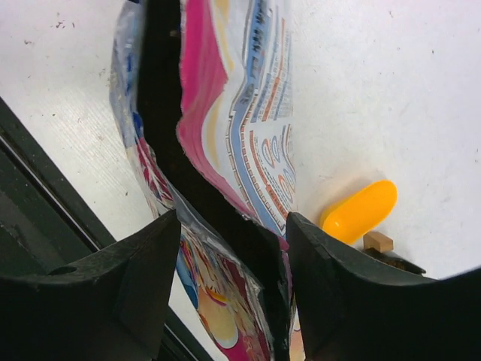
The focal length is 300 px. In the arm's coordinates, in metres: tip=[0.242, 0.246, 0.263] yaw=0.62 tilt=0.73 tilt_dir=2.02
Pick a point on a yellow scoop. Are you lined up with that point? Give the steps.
Yellow scoop: at (353, 216)
Where the gripper would land if lowered vertically: (206, 164)
Gap right in the image ≈ 0.202 m
Gap up in the image ≈ -0.070 m
Image right, in the arm's axes = (cos(yaw), sin(yaw)) = (cos(0.62), sin(0.62)) = (0.814, 0.581)
Image up, in the arm's axes = (-sin(yaw), cos(yaw)) = (-0.581, 0.814)
Move = gap right × image right + gap up × image up = 0.202 × (0.814, 0.581) + (-0.070) × (-0.581, 0.814) = (0.205, 0.060) m
Goal = tip + move = (0.242, 0.246) + (0.205, 0.060) = (0.447, 0.306) m
Distance to move = √(0.205² + 0.060²) = 0.214 m
Lined up (within 0.02 m)? 0.214 ≥ 0.02, so no
